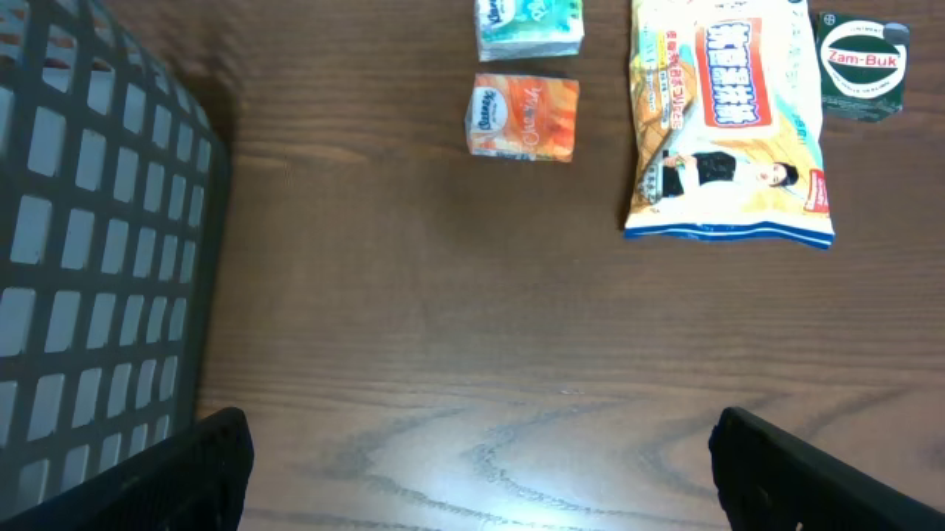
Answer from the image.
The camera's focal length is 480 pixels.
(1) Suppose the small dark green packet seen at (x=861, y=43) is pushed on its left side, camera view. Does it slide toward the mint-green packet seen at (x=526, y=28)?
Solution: no
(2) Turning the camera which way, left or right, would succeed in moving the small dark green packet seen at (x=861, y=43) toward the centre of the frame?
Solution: right
